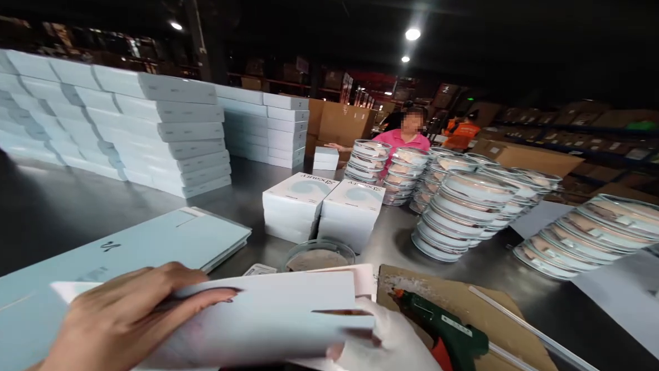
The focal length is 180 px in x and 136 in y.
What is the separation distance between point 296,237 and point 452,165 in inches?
23.80

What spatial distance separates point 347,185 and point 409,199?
40.9 cm

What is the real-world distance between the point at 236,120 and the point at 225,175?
0.430 metres

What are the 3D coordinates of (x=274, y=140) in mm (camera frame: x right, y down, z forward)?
(-292, -321, 994)

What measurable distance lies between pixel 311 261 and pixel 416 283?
10.56 inches

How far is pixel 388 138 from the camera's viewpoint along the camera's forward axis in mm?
1305

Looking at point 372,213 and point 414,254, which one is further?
point 414,254

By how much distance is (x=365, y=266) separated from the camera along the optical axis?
0.176 m

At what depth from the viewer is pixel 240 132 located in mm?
1028

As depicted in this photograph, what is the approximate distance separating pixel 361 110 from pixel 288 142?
1.243 m

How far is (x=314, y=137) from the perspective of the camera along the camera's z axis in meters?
2.335

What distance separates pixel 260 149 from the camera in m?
1.070

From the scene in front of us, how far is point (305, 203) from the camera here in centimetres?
41.5

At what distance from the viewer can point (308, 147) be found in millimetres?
2354

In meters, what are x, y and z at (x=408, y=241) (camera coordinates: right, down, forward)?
(0.273, 0.256, 0.584)

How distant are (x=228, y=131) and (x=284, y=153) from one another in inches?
13.71

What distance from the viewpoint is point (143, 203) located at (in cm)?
79.4

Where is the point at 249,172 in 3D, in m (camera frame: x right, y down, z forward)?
(-0.529, -0.120, 1.264)

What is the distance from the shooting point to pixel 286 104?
2.715 feet
